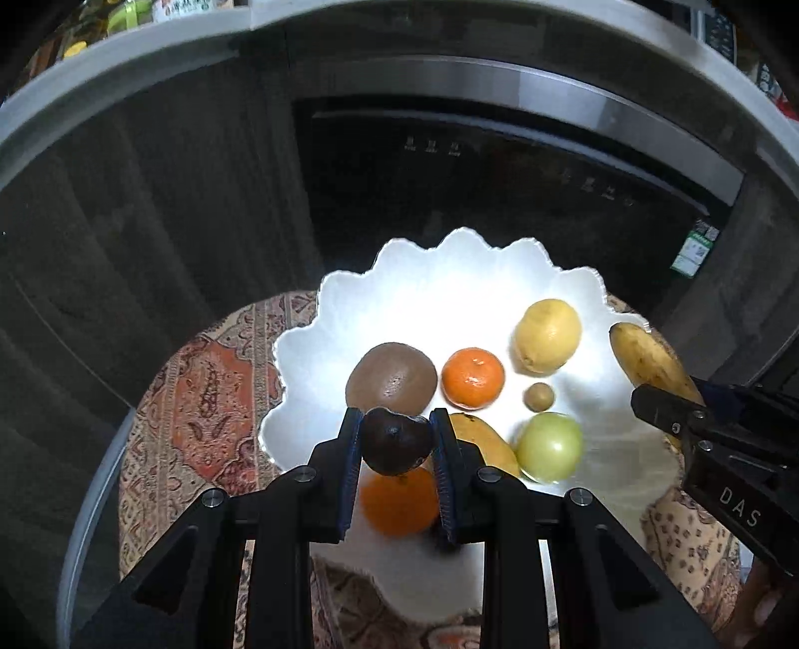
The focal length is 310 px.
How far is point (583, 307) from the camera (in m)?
0.230
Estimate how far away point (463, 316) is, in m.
0.260
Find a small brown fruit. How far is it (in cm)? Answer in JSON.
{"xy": [539, 397], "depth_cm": 20.9}
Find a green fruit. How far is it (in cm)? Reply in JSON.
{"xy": [549, 446], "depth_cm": 16.2}
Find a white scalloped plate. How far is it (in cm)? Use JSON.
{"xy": [440, 299], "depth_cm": 25.9}
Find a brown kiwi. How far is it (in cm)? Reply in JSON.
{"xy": [391, 379], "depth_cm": 18.9}
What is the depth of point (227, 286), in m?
0.402
